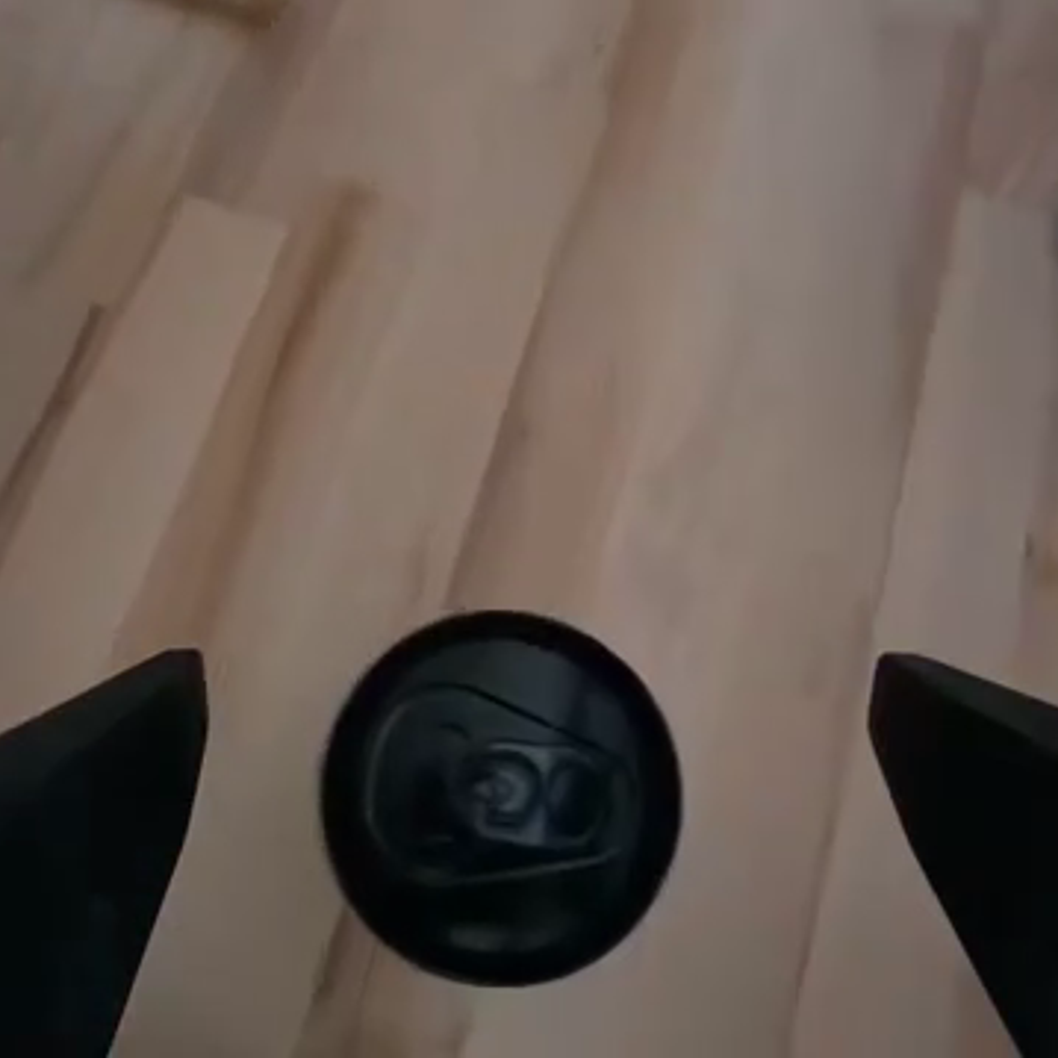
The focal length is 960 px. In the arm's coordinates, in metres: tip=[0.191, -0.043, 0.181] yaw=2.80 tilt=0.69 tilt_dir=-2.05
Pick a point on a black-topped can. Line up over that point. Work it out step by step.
Black-topped can: at (496, 788)
Going straight down, the gripper lands at: (511, 743)
Error right in the picture ≈ -0.002 m
Error up in the picture ≈ -0.007 m
Picture right, in the arm's axes = (cos(yaw), sin(yaw)) = (cos(2.80), sin(2.80)) = (-0.942, 0.335)
Picture up, in the arm's axes = (-sin(yaw), cos(yaw)) = (-0.335, -0.942)
Move = error right × picture right + error up × picture up = -0.002 × (-0.942, 0.335) + (-0.007) × (-0.335, -0.942) = (0.004, 0.006) m
Goal = tip + move = (0.191, -0.043) + (0.004, 0.006) = (0.195, -0.037) m
Distance to move = √(0.004² + 0.006²) = 0.007 m
Lined up to begin with (within 0.02 m)? 0.007 < 0.02, so yes
